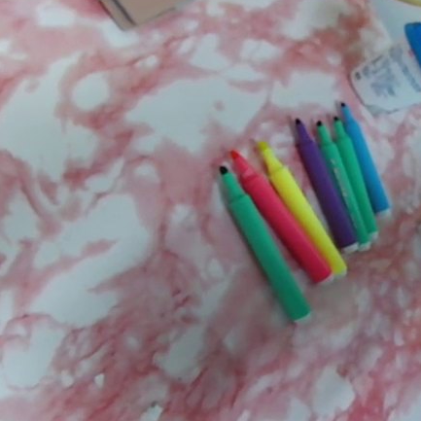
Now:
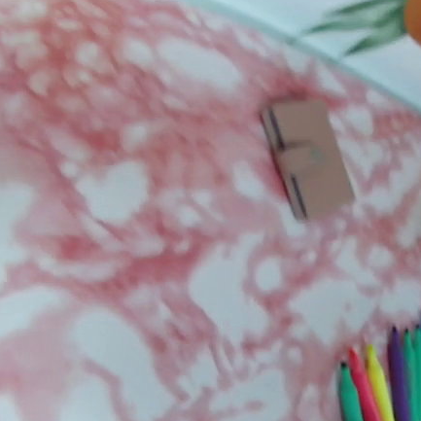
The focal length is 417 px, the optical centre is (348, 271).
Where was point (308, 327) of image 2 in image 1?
[161, 135]
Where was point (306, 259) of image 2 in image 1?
[144, 65]
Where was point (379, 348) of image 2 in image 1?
[282, 148]
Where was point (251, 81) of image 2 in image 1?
out of view
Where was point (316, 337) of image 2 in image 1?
[176, 146]
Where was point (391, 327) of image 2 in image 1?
[294, 121]
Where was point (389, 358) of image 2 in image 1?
[301, 159]
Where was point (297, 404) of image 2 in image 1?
[164, 234]
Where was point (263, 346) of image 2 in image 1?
[97, 171]
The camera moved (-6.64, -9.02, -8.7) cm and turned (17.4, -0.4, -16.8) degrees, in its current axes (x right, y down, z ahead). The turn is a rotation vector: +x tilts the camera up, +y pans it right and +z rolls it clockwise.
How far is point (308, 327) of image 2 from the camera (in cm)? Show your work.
In image 1: (161, 135)
Lens distortion: too large to triangulate
Depth by eye ≈ 34.5 cm
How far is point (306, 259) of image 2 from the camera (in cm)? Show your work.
In image 1: (144, 65)
Lens distortion: too large to triangulate
Depth by eye ≈ 35.5 cm
